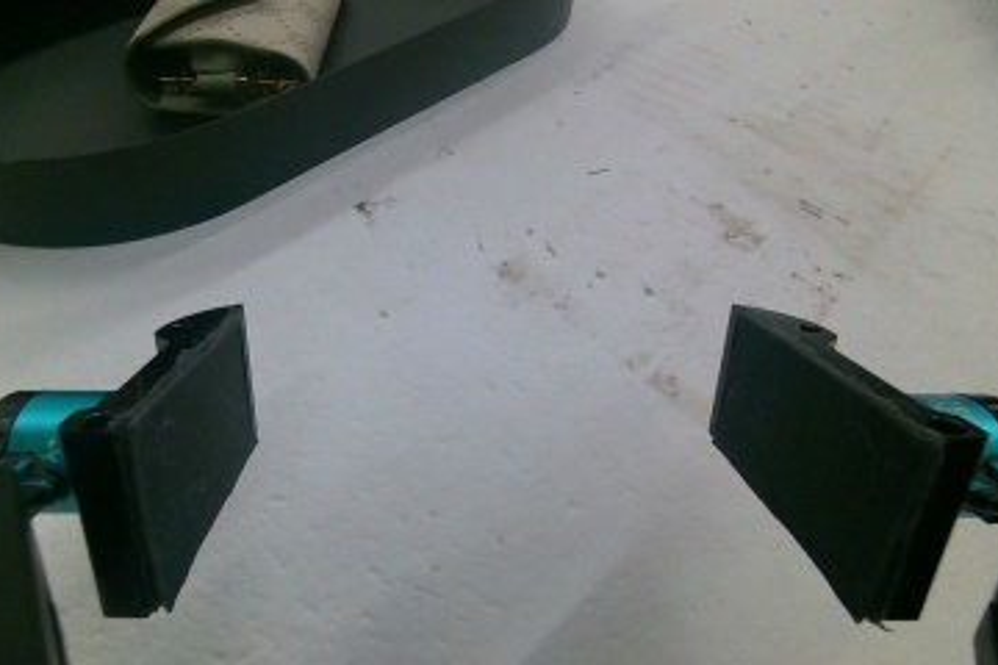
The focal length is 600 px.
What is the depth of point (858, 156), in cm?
22.4
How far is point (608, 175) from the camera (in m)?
0.205
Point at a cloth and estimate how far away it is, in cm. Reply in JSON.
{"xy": [234, 45], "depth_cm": 19.7}
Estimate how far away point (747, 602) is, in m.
0.118
